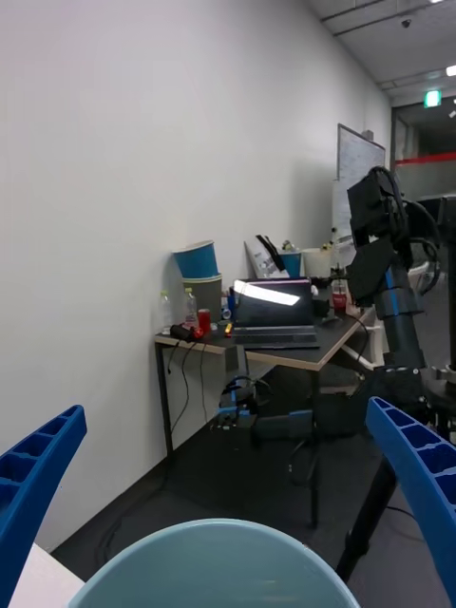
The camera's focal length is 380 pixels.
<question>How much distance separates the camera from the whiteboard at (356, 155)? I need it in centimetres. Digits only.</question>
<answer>322.6</answer>
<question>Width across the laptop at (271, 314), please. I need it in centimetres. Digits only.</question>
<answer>34.4</answer>
